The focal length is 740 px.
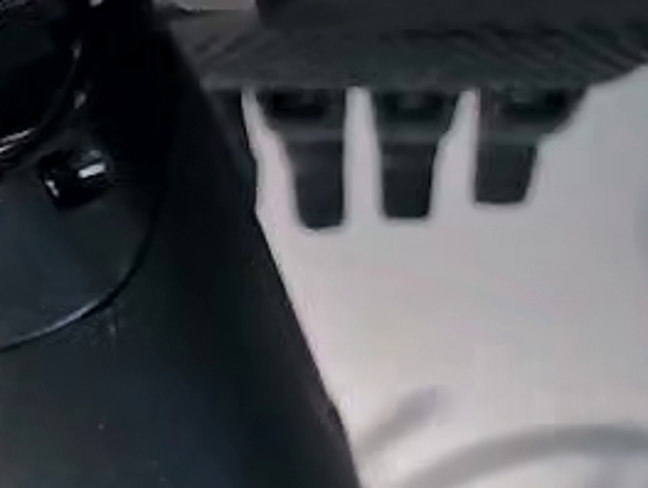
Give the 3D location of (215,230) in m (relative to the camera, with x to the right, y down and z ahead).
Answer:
(-0.010, -0.001, 0.069)

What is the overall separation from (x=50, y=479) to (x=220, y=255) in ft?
0.086

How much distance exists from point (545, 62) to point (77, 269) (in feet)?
0.196

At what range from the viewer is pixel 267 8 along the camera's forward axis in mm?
70

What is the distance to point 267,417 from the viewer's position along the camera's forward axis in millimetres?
73

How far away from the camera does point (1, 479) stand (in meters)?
0.068

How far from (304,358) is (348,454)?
0.016m

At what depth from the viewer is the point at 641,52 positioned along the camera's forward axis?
9.0 cm

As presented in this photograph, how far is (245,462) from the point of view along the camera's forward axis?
0.235 feet

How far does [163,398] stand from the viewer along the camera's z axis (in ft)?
0.214

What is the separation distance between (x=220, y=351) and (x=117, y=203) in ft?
0.056

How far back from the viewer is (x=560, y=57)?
3.55 inches

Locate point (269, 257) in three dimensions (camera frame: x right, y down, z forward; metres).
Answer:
(-0.006, 0.002, 0.079)

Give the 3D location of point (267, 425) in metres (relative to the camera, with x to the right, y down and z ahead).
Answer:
(-0.006, 0.018, 0.073)

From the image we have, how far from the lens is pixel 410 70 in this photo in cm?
9.0

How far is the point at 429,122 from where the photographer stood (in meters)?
0.149
